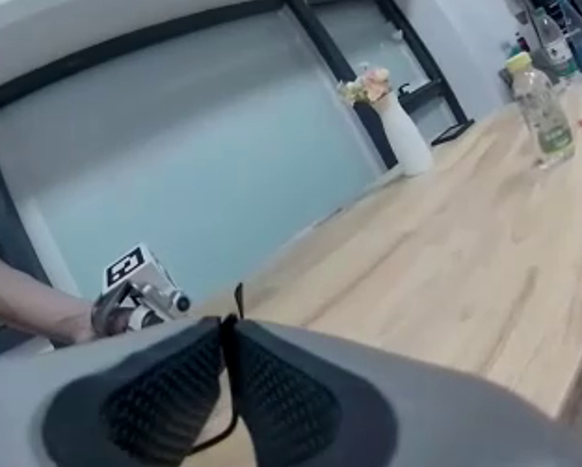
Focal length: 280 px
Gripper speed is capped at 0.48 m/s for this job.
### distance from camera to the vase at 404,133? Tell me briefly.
Roughly 768mm from the viewpoint.

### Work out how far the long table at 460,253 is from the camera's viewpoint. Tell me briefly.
Maybe 367mm.

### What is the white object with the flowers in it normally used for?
It is used for holding and displaying flowers.

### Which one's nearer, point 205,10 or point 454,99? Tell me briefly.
Point 205,10 sits closer.

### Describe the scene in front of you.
A light wooden table stretches away from the gripper, tilted in the view, with a white vase of flowers and a clear bottle with a yellow cap on it. On the left, a person's arm reaches in beside a device with a black-and-white square marker. Behind the table are pale, frosted-looking panels in dark frames.

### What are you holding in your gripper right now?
Nothing that can be seen

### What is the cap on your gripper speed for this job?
0.48 m/s

